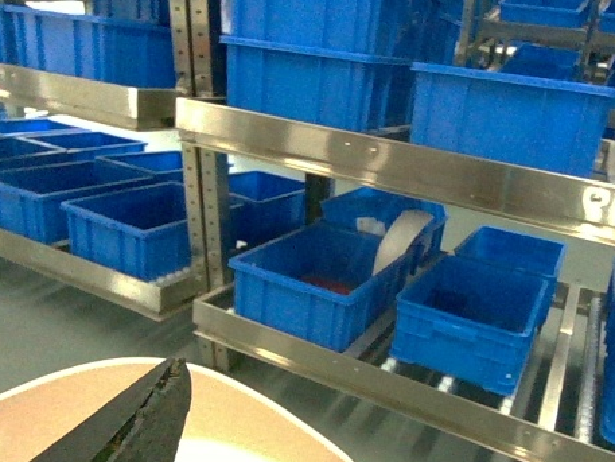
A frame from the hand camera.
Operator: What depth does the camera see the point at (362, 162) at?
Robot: 1054 mm
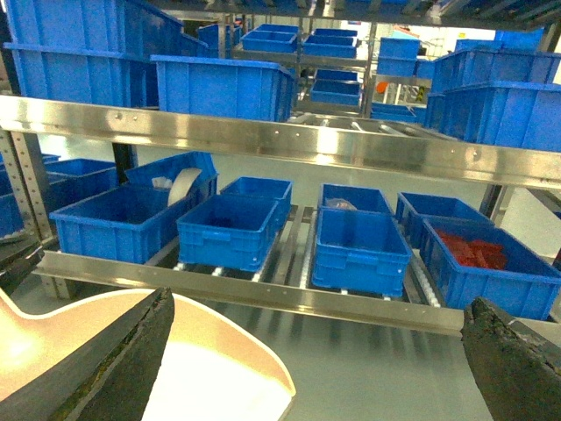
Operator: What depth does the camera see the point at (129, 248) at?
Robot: 1247 mm
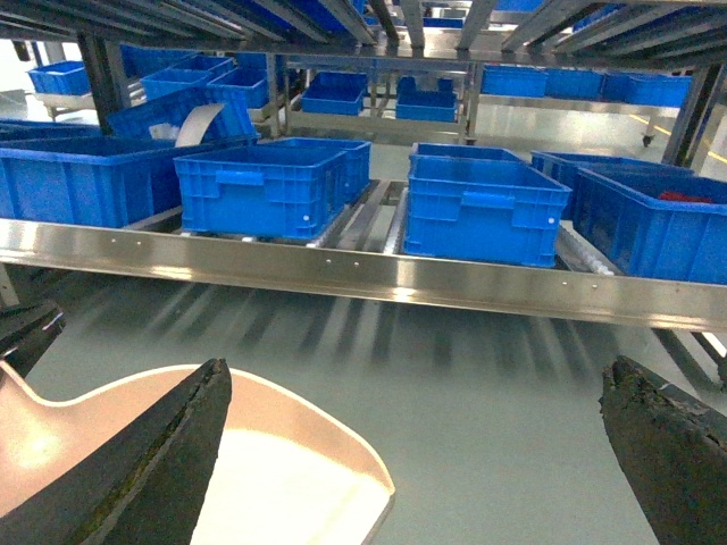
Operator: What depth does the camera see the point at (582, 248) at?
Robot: 1072 mm
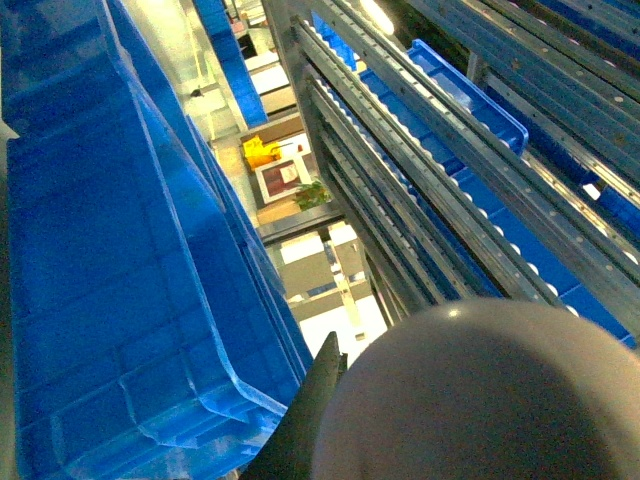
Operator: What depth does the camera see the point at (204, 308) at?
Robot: 314 mm
